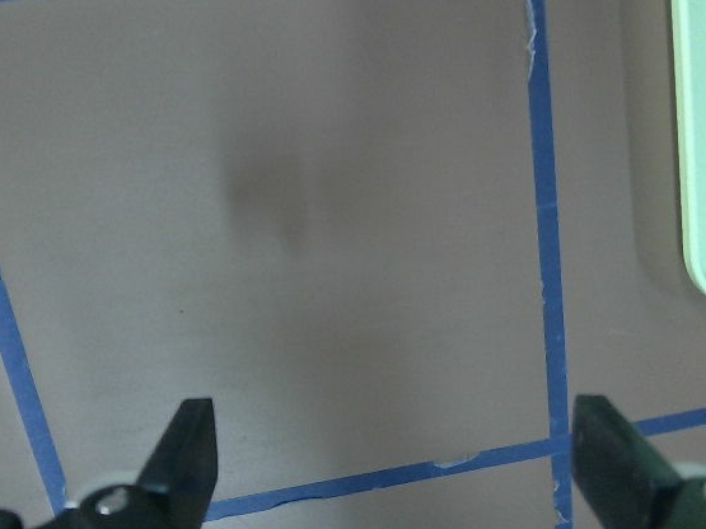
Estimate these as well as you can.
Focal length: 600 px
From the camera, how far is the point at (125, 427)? 26.9 cm.
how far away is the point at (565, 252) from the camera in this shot 27.2 cm.
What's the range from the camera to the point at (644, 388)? 29.4 cm.
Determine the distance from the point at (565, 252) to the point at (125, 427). 21.6 cm.
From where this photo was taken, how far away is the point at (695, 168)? 26.7 cm.
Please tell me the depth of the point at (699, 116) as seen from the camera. 26.2 cm.
